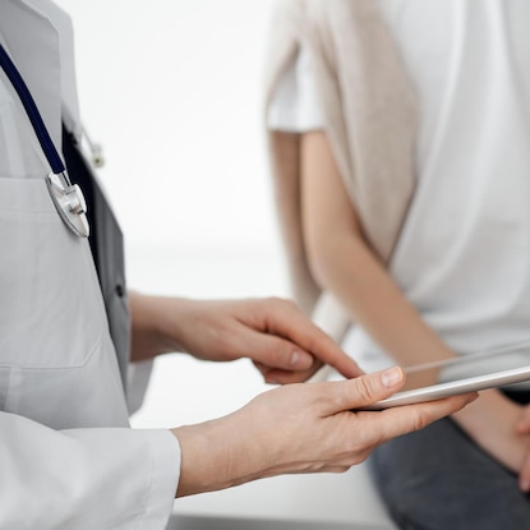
Hey, which is nearer the camera, the point at (416, 219) or the stethoscope chest piece?
The stethoscope chest piece
Out of the point at (293, 93) and the point at (81, 290), which one is the farther away?
The point at (293, 93)
What's the distance to the point at (336, 81) from the camera position?
113.7 cm
what is distance between the stethoscope chest piece at pixel (69, 203) and the point at (416, 219)
38.9 cm
I want to know how far the point at (336, 81) is from the point at (293, 93).
4.8 cm
